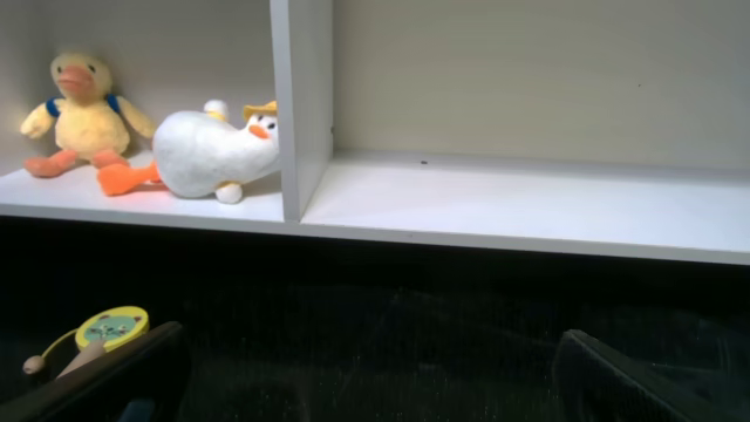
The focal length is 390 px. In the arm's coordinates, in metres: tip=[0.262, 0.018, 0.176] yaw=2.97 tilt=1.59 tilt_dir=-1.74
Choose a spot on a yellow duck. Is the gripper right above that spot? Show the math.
Yellow duck: at (81, 111)
Where the gripper would land: below the image
Error right in the image: about -0.298 m
Error up in the image: about 0.305 m
Image right, in the arm's axes = (cos(yaw), sin(yaw)) = (cos(2.97), sin(2.97)) = (-0.985, 0.171)
Image up, in the arm's axes = (-sin(yaw), cos(yaw)) = (-0.171, -0.985)
Move = error right * image right + error up * image up = -0.298 * (-0.985, 0.171) + 0.305 * (-0.171, -0.985) = (0.241, -0.351) m
Goal = tip + move = (0.262, 0.018) + (0.241, -0.351) = (0.503, -0.333) m
Length of the move = sqrt(0.241^2 + (-0.351)^2) = 0.426 m
Lined up (within 0.02 m)? 0.426 >= 0.02, so no
